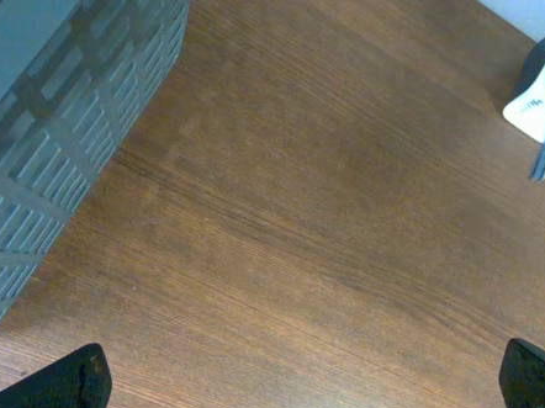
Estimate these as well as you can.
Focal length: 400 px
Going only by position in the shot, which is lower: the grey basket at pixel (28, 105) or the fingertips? The fingertips
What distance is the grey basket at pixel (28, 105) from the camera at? 16.1 cm
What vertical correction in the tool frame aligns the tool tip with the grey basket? Up by 4.4 cm
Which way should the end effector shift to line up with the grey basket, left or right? Left
